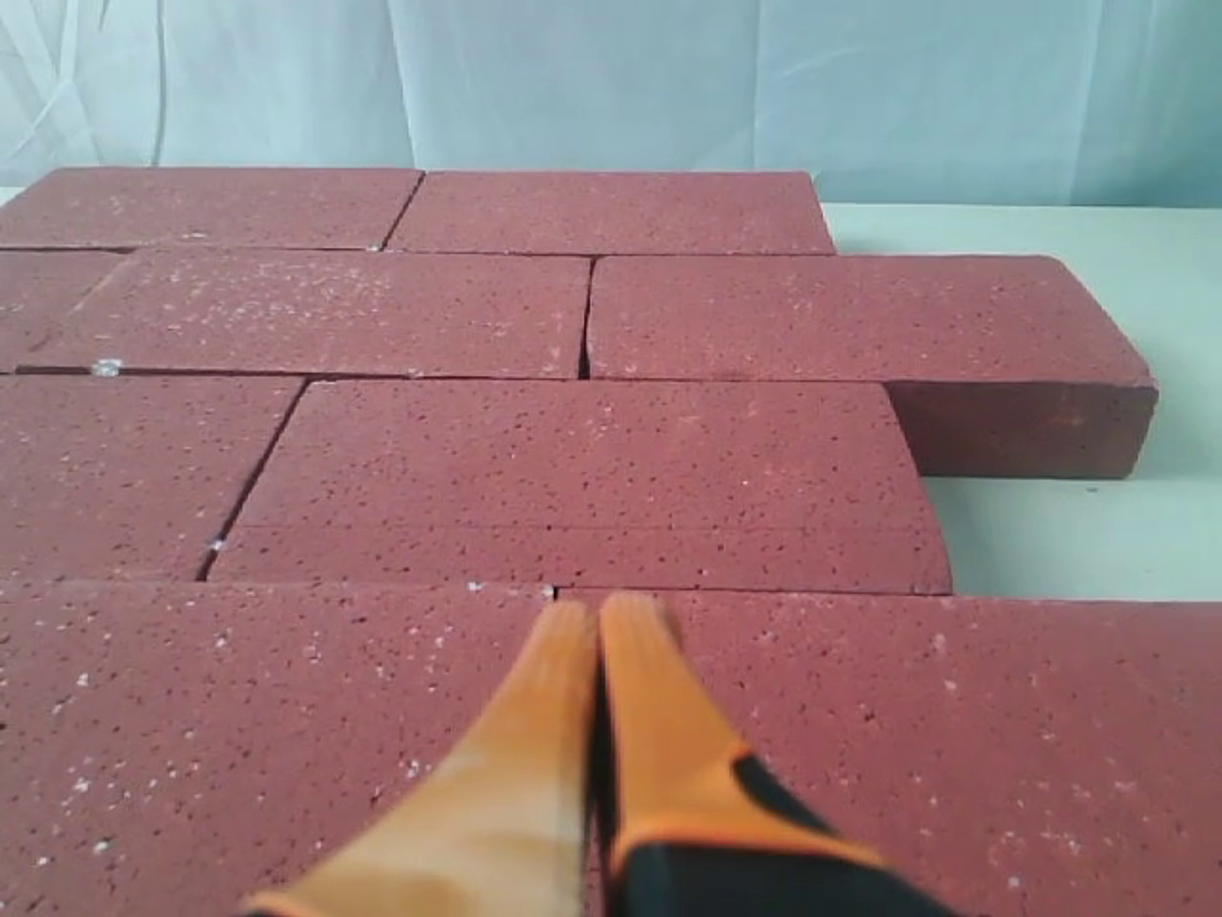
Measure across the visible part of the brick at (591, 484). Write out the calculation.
Real span ~ 23.5 cm
Opposite edges: (260, 478), (922, 490)
Apparent span = sqrt((922 - 260)**2 + (490 - 478)**2) = 662 px
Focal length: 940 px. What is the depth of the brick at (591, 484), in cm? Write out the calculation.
Distance from the camera = focal length * real span / apparent span = 940 * 23.5 / 662 = 33.4 cm
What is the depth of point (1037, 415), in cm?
39.2
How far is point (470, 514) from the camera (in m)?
0.322
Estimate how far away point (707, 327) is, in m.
0.425
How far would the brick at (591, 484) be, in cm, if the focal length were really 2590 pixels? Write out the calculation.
Distance from the camera = focal length * real span / apparent span = 2590 * 23.5 / 662 = 91.9 cm
